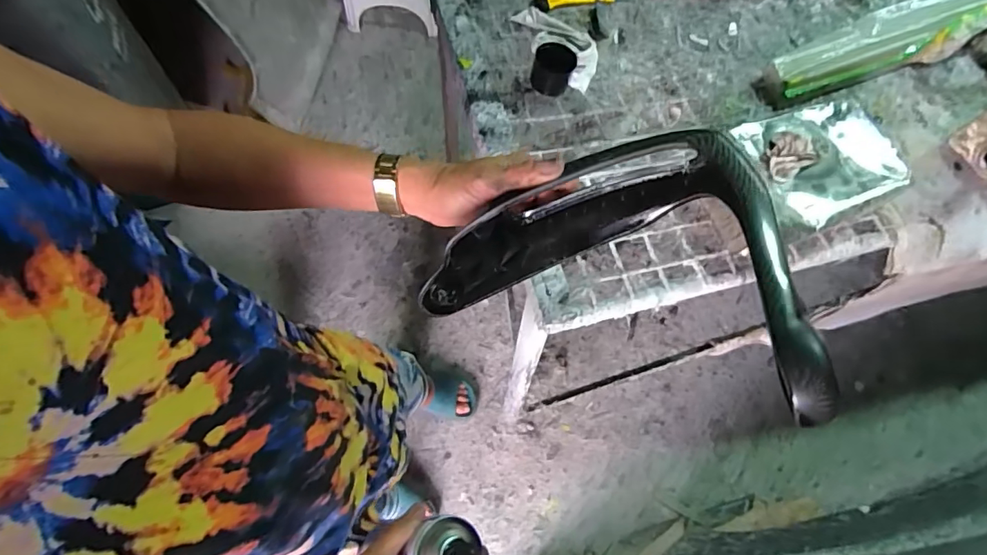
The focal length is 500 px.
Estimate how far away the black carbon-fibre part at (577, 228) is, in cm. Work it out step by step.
Edges: (425, 282), (836, 406)
Real span ~ 29.2 cm
Apparent span = sqrt((836 - 425)**2 + (406 - 282)**2) = 429 px
Distance = focal length * real span / apparent span = 500 * 29.2 / 429 = 34.0 cm
